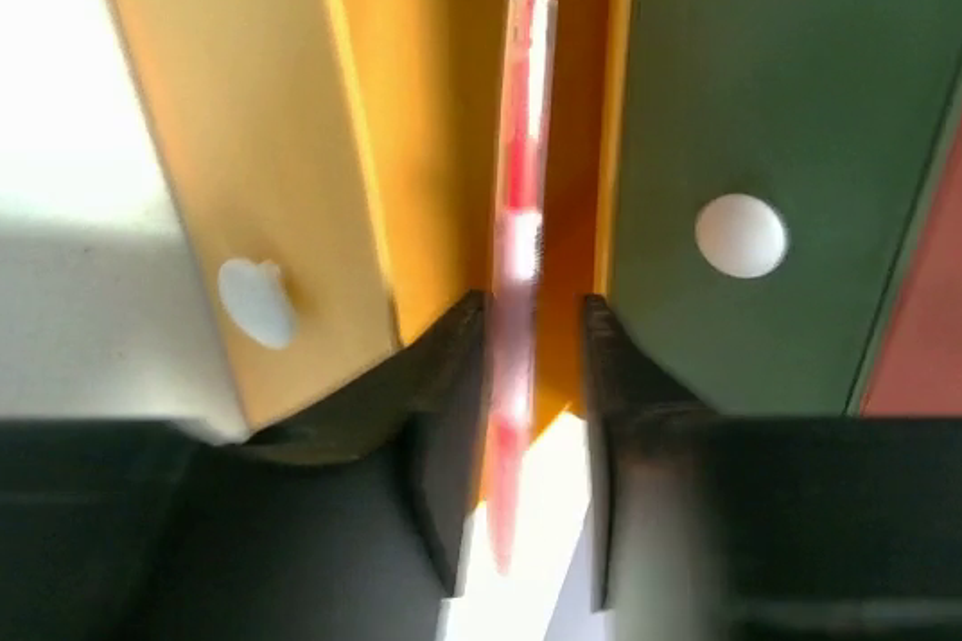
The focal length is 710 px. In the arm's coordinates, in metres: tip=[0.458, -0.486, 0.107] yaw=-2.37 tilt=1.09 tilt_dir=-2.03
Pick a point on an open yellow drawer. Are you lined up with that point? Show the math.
Open yellow drawer: at (340, 114)
Where the gripper would land, going straight down: (530, 305)
Error right in the picture ≈ -0.023 m
Error up in the picture ≈ 0.049 m
Picture right, in the arm's axes = (cos(yaw), sin(yaw)) = (cos(-2.37), sin(-2.37)) = (-0.717, -0.697)
Picture up, in the arm's axes = (-sin(yaw), cos(yaw)) = (0.697, -0.717)
Move = error right × picture right + error up × picture up = -0.023 × (-0.717, -0.697) + 0.049 × (0.697, -0.717) = (0.051, -0.019) m
Goal = tip + move = (0.458, -0.486) + (0.051, -0.019) = (0.509, -0.505) m
Length of the move = √(0.051² + (-0.019)²) = 0.054 m
Lined up (within 0.02 m)? 0.054 ≥ 0.02, so no
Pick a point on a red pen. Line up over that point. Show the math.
Red pen: at (521, 185)
Where the gripper would land, going straight down: (530, 305)
Error right in the picture ≈ 0.006 m
Error up in the picture ≈ 0.025 m
Picture right, in the arm's axes = (cos(yaw), sin(yaw)) = (cos(-2.37), sin(-2.37)) = (-0.717, -0.697)
Picture up, in the arm's axes = (-sin(yaw), cos(yaw)) = (0.697, -0.717)
Move = error right × picture right + error up × picture up = 0.006 × (-0.717, -0.697) + 0.025 × (0.697, -0.717) = (0.013, -0.022) m
Goal = tip + move = (0.458, -0.486) + (0.013, -0.022) = (0.471, -0.508) m
Length of the move = √(0.013² + (-0.022)²) = 0.026 m
Lined up already (within 0.02 m)? 0.026 ≥ 0.02, so no
